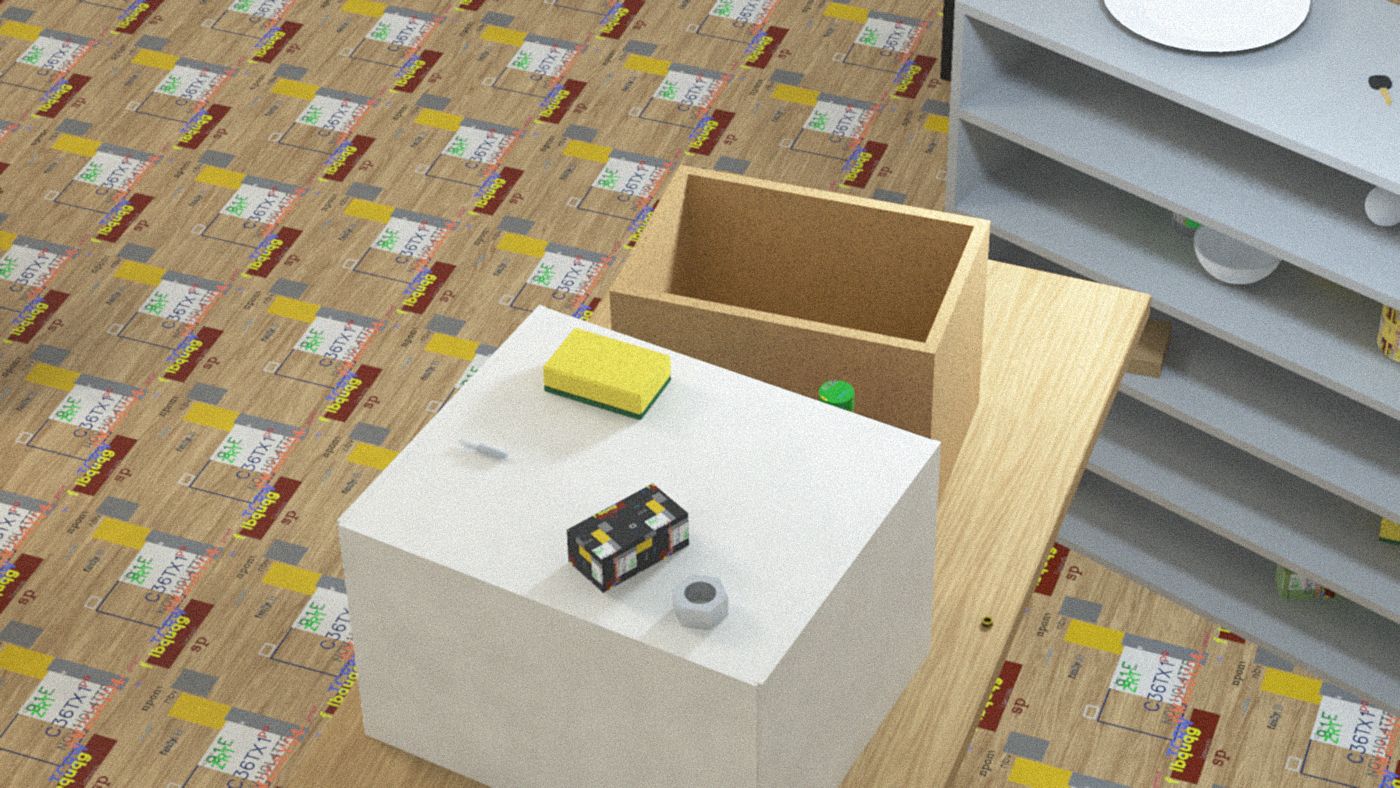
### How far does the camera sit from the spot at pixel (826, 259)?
2.77 metres

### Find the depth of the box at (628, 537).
2.29 metres

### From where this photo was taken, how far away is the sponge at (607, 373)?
2.46 metres

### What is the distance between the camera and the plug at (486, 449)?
2.42 metres

